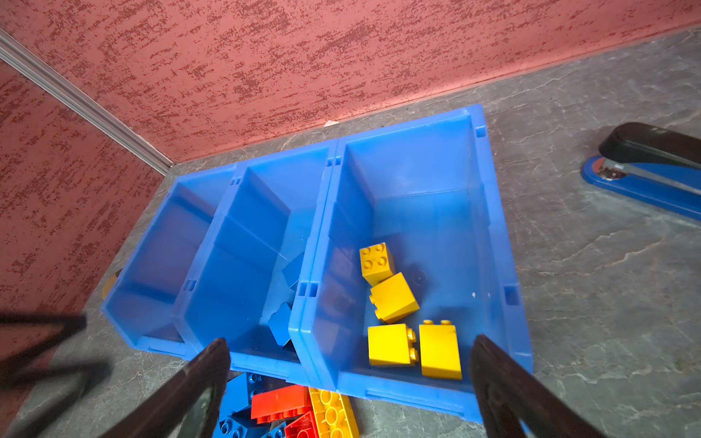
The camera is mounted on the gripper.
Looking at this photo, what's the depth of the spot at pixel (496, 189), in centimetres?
18.9cm or so.

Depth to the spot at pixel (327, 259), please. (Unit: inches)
Its depth is about 8.7in.

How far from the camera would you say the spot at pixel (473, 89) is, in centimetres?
I'd estimate 40.4cm.

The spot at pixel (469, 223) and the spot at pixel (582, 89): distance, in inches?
It comes to 9.4in.

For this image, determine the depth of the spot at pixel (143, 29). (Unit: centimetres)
44.4cm, roughly.

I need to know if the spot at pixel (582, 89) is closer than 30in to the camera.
yes

